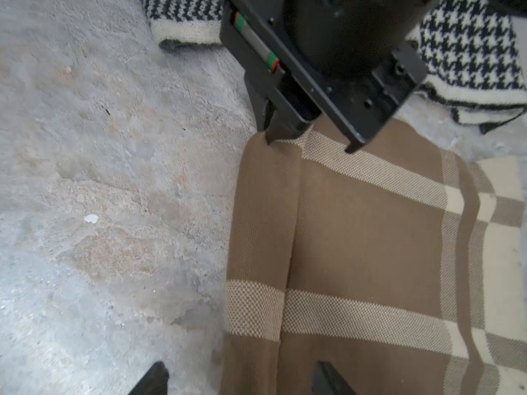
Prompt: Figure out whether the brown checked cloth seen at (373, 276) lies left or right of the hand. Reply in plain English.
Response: To grasp the brown checked cloth seen at (373, 276), the jaws have to slide right.

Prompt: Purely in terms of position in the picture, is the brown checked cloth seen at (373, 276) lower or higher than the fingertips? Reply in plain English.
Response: The brown checked cloth seen at (373, 276) is higher in the picture.

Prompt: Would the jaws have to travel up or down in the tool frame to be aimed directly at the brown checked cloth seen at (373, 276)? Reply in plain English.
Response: In gripper coordinates, pointing straight at the brown checked cloth seen at (373, 276) requires the gripper to move down.

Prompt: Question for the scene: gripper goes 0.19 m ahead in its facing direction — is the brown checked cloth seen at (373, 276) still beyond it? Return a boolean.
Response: false

